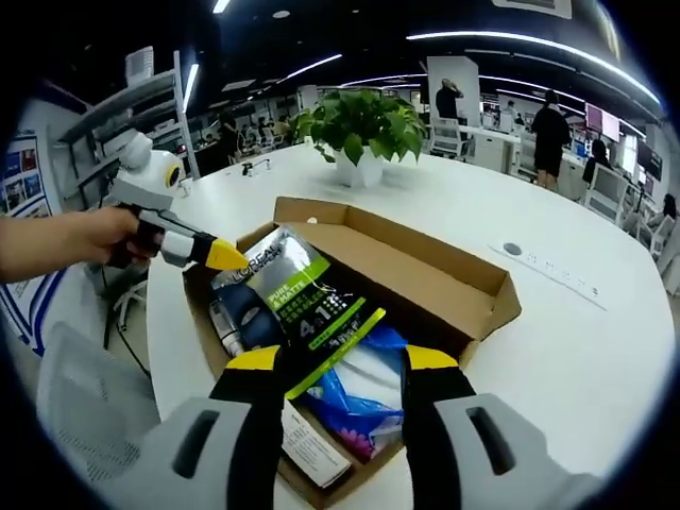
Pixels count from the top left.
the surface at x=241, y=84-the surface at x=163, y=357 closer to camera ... the surface at x=163, y=357
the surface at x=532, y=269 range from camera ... 282 mm
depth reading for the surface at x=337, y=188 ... 649 mm
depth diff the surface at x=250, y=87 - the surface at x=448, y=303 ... 4520 mm
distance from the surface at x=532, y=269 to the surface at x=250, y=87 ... 7064 mm
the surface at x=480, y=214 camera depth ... 449 mm
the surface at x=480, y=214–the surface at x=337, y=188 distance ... 407 mm
